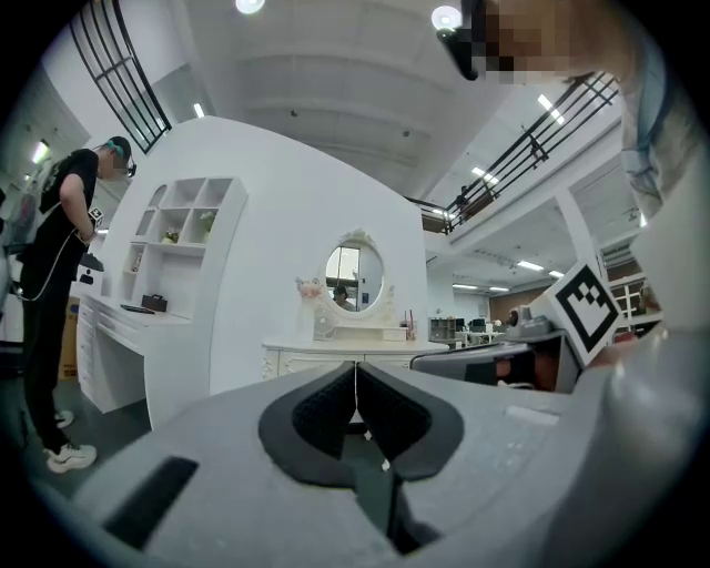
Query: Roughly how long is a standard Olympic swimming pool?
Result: 50 metres
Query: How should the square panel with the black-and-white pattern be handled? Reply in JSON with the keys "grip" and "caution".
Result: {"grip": "hold it by its edges", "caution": "avoid covering, scratching or bending the printed pattern"}
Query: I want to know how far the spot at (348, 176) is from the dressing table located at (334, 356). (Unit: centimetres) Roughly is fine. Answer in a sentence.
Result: The direct distance between the spot at (348, 176) and the dressing table located at (334, 356) works out to 160 centimeters.
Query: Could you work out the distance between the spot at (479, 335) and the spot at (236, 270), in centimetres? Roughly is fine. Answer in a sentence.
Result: The spot at (236, 270) lies at a distance from the spot at (479, 335) of about 766 centimeters.
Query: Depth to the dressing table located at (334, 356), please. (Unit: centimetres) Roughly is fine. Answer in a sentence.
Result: The camera is separated from the dressing table located at (334, 356) by 73 centimeters.
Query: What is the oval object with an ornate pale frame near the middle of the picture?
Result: It is a mirror.
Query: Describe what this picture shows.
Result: A fisheye view past a gripper's dark jaws shows a bright, high-ceilinged indoor space with white furniture, an oval mirror, a person in black standing on the left and part of another person on the right.
